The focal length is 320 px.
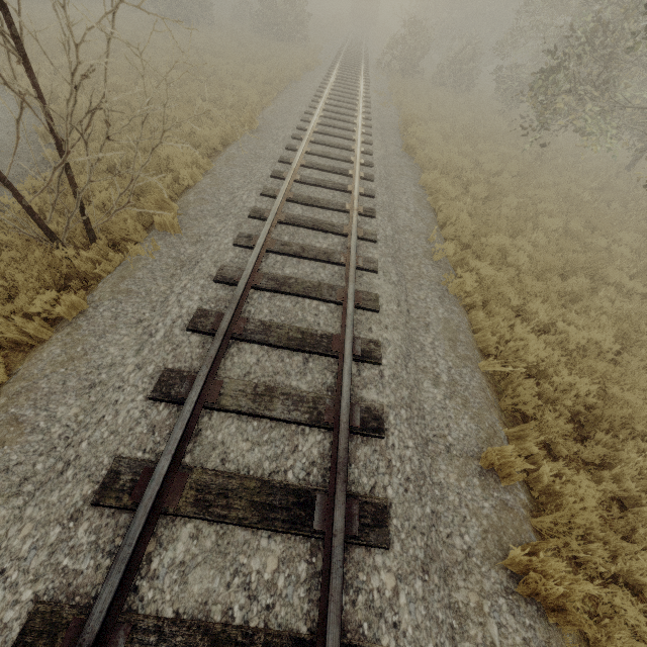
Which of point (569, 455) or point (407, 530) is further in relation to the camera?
point (569, 455)

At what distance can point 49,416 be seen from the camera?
3.23 meters

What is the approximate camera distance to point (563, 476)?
3.83 m

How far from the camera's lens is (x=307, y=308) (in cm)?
469

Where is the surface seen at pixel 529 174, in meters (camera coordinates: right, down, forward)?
(7.81, -5.66, 12.27)

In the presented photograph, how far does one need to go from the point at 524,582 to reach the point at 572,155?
19.5 meters

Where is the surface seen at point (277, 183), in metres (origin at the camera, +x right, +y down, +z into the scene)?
(-1.05, -3.20, 7.39)

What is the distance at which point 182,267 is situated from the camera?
5098mm

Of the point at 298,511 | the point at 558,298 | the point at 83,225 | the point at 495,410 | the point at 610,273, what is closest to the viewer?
the point at 298,511

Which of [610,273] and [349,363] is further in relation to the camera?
[610,273]

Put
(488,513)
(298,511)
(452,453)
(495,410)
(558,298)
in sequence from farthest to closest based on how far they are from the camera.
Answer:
(558,298) > (495,410) > (452,453) > (488,513) > (298,511)

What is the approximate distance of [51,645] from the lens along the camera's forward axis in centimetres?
207

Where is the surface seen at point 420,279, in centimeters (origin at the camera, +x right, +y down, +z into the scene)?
(177, -81, 593)

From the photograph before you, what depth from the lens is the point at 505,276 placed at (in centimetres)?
636

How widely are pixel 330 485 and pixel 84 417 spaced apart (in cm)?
256

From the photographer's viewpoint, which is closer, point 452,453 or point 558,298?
point 452,453

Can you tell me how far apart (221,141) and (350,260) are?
666 centimetres

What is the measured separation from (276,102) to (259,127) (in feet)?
13.5

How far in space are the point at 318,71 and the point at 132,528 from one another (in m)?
23.1

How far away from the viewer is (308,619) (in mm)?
2391

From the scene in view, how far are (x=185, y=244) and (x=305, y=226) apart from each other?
85.8 inches

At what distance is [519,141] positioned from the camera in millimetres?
14766

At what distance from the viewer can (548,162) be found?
13992mm
